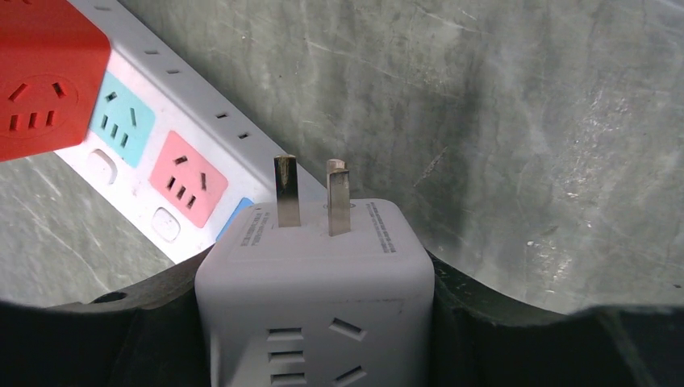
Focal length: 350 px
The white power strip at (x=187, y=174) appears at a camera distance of 15.1cm.
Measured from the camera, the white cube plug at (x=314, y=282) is 8.2cm away.
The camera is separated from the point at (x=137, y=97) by 14.5cm.
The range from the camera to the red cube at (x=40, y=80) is 12.6cm.
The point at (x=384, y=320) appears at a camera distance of 8.4cm.
